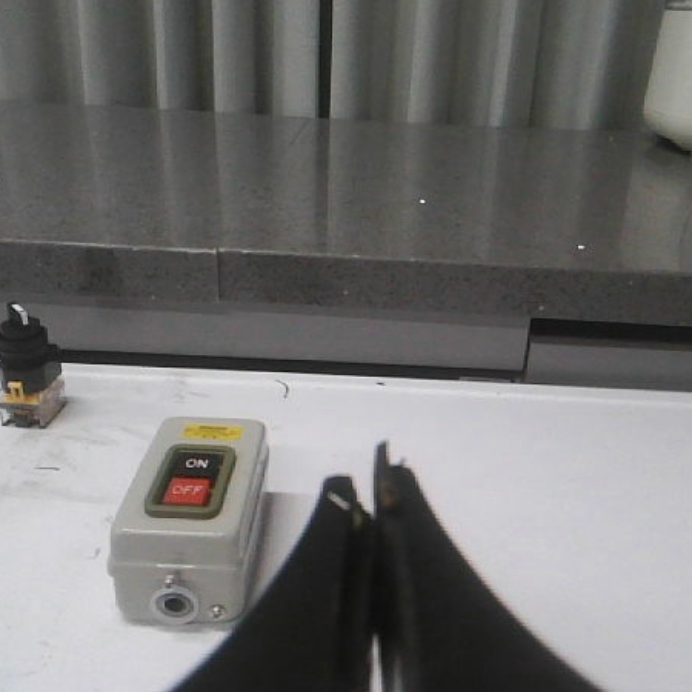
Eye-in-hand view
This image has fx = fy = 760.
(1) How far is it, along the gripper's heading, from the fingertips to the grey switch box near x=188, y=519?
Solution: 17.6 centimetres
(2) Right or left: which way to slide the gripper toward the grey switch box near x=188, y=519?
Solution: Left
